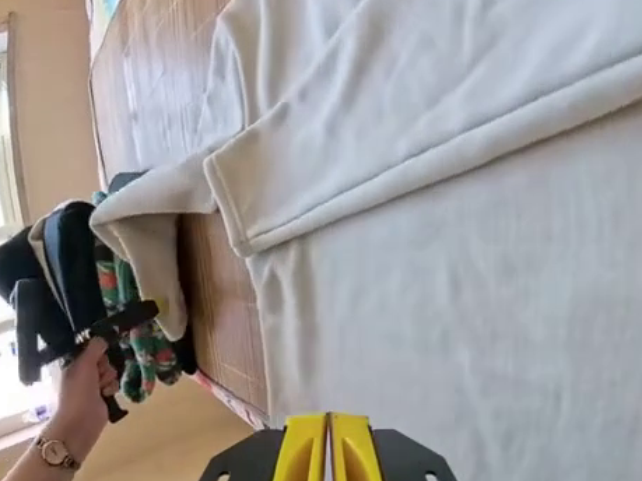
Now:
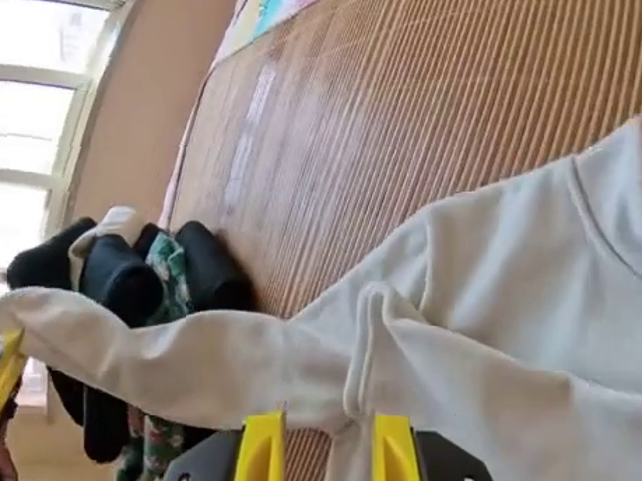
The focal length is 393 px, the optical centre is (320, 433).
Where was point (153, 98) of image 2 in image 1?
[60, 121]
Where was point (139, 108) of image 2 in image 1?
[51, 135]
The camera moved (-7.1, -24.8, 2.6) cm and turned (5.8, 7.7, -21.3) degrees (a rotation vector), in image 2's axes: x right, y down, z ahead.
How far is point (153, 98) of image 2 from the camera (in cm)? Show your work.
Same point in image 1: (60, 121)
Lens distortion: too large to triangulate
Estimated depth ≈ 119.5 cm
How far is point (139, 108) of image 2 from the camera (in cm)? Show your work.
Same point in image 1: (51, 135)
Lens distortion: too large to triangulate
Estimated depth ≈ 119.4 cm
